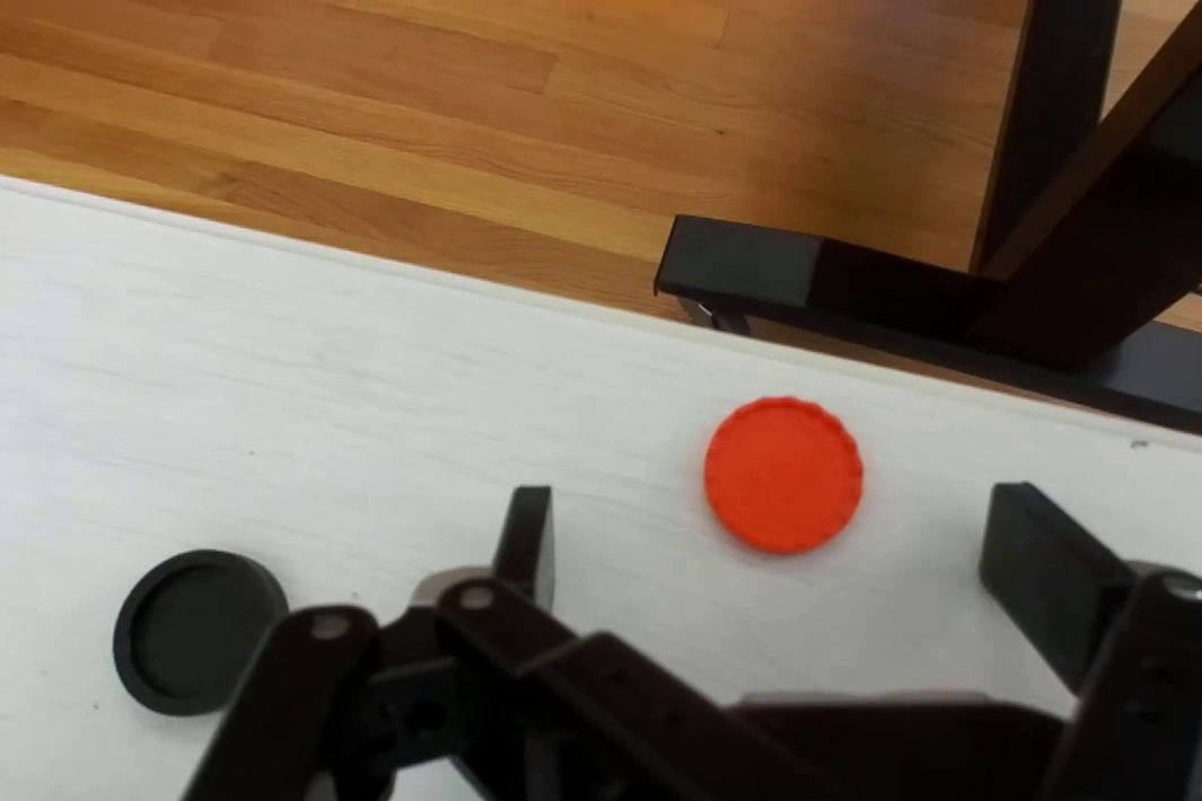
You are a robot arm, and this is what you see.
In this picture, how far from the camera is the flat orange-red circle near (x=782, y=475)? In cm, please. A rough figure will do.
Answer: around 17 cm
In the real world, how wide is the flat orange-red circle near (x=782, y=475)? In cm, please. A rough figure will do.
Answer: around 3 cm
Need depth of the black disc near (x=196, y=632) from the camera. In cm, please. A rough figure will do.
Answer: around 16 cm
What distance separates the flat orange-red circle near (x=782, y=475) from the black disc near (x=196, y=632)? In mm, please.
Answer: around 118 mm
